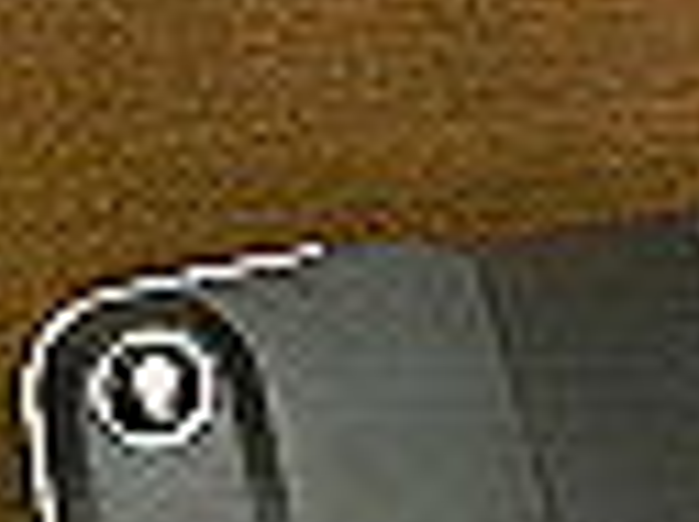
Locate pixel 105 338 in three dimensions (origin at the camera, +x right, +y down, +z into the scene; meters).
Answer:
(-0.110, 0.036, 0.469)

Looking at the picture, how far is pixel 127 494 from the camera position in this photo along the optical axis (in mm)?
448

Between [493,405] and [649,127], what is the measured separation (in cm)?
29.9

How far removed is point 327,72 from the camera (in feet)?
2.52

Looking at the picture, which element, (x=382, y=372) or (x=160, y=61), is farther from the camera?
(x=160, y=61)

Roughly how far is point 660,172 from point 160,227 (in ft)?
1.08

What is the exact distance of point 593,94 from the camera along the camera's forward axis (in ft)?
2.37

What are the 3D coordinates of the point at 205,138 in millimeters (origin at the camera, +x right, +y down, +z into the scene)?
(-95, -81, 696)

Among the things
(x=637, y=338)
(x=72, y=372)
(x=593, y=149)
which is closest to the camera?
(x=72, y=372)

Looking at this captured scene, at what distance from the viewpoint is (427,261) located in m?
0.52

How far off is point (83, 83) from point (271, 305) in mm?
311

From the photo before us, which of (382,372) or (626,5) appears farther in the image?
(626,5)

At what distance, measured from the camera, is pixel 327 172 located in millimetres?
680

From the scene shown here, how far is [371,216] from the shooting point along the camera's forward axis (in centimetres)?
64.8

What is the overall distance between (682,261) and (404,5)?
1.087ft

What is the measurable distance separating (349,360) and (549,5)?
16.56 inches

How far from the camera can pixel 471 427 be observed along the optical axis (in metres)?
0.49

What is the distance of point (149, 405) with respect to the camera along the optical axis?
45.9cm

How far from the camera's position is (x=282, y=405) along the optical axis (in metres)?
0.47

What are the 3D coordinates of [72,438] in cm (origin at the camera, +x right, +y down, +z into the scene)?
(-12.1, 7.9, 45.3)

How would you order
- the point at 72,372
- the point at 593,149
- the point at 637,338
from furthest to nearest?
the point at 593,149, the point at 637,338, the point at 72,372

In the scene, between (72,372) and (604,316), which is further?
(604,316)

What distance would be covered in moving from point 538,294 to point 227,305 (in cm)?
18.9
